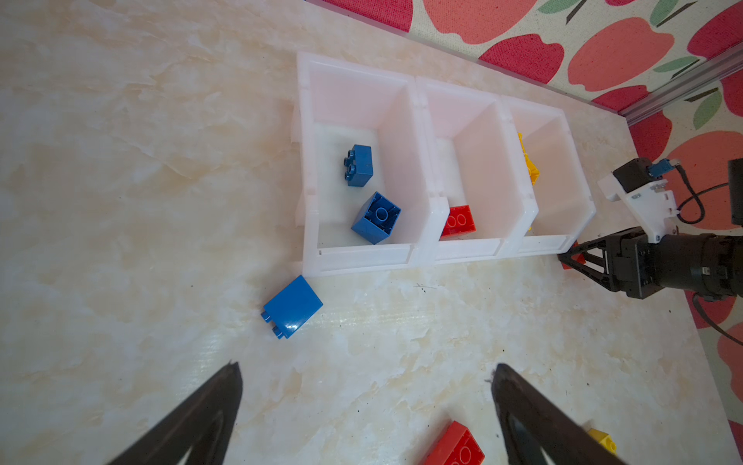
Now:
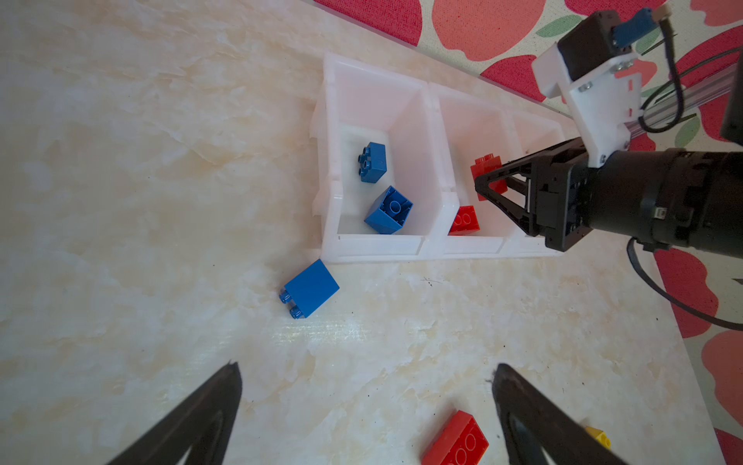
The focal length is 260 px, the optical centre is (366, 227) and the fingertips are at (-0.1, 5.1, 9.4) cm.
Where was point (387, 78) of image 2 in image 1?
[368, 75]
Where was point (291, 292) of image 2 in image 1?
[271, 313]
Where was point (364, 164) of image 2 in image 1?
[350, 168]
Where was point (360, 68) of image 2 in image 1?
[338, 66]
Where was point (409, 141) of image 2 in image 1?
[396, 140]
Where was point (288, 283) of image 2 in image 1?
[268, 303]
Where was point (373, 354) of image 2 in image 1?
[363, 368]
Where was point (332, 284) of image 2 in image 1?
[315, 301]
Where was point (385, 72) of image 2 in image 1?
[366, 69]
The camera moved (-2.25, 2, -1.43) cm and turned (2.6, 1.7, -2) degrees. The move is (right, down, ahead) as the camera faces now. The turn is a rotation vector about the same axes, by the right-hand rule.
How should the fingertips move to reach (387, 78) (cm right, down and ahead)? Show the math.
Same point in image 1: (368, 75)
Lens distortion: small
With the camera's turn undone = (368, 75) rotated by (-2.6, -1.7, 2) degrees = (365, 90)
Parallax in x = 365 - 387 = -22 px
Pixels from centre = 365 - 366 = -1 px
Depth = (focal length * move right - pixels from centre * move ahead) / parallax = (260 * (-2.25) - (-1) * (-1.43)) / (-22) = (-585 - 1.43) / (-22) = -586.43 / (-22) = 26.7 cm
Right of the camera: about 2.2 cm
Down from the camera: about -14.3 cm
From the fingertips = (right, down, depth) - fingertips = (2.2, -14.3, 26.7) - (-0.1, 5.1, 9.4) = (2.3, -19.4, 17.3) cm
Between the fingers? no
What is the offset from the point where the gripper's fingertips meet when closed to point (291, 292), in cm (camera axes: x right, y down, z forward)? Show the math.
Same point in image 1: (271, 313)
Lens distortion: small
With the camera's turn undone = (271, 313) rotated by (-2.6, -1.7, 2) degrees = (257, 324)
Parallax in x = 257 - 291 = -34 px
Pixels from centre = 257 - 366 = -109 px
Depth = (focal length * move right - pixels from centre * move ahead) / parallax = (260 * (-2.25) - (-109) * (-1.43)) / (-34) = (-585 - 155.87) / (-34) = -740.87 / (-34) = 21.8 cm
Right of the camera: about -6.2 cm
Down from the camera: about 5.1 cm
From the fingertips = (right, down, depth) - fingertips = (-6.2, 5.1, 21.8) - (-0.1, 5.1, 9.4) = (-6.1, 0.0, 12.4) cm
Between the fingers? no
